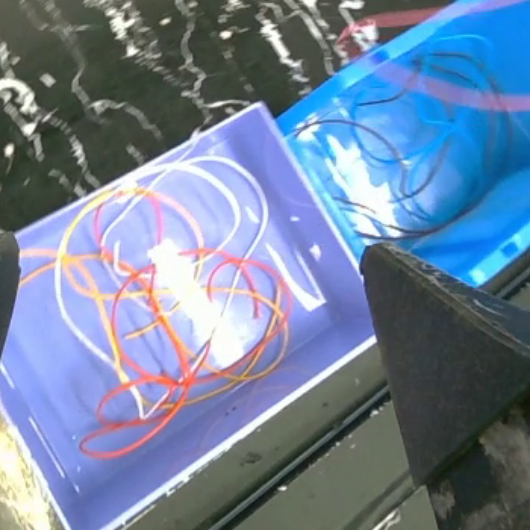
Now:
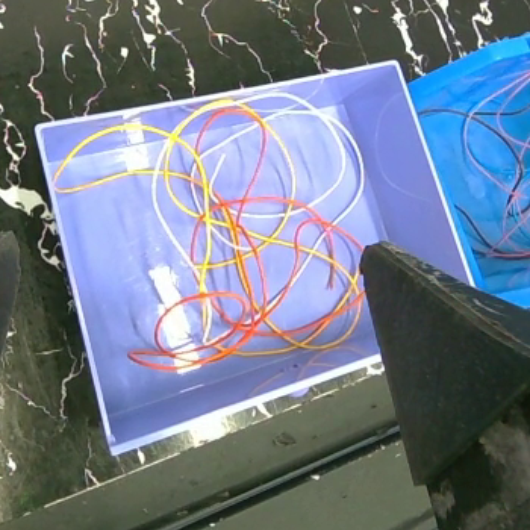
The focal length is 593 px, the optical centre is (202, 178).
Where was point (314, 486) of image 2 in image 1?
[283, 496]
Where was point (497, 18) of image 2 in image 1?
out of view
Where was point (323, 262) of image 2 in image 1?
[244, 296]
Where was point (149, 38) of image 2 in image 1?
[29, 129]
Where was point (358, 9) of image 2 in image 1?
[226, 34]
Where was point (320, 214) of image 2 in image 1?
[231, 252]
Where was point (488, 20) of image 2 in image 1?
[358, 3]
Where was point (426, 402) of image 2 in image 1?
on the gripper
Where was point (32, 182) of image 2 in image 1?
out of view
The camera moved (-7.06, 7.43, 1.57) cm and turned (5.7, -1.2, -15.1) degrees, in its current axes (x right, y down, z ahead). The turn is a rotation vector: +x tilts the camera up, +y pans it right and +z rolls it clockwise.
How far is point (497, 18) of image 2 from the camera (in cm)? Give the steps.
In image 1: out of view, so can't triangulate
Depth: about 49.4 cm
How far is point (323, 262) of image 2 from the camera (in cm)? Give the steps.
In image 1: (244, 296)
Lens distortion: small
Corrected for the turn = (244, 296) rotated by (-5.7, 1.2, 15.1) degrees = (217, 367)
Shift in x = 217 - 323 = -106 px
Pixels from centre = 217 - 202 = 15 px
Depth = (focal length * move right - pixels from centre * move ahead) / shift = (593 * (-7.06) - 15 * 1.57) / (-106) = (-4186.58 - 23.55) / (-106) = -4210.13 / (-106) = 39.7 cm
